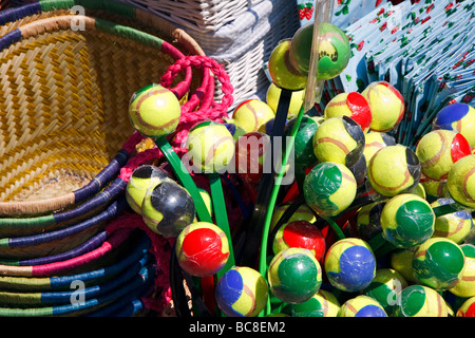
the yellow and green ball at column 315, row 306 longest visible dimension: 3 inches
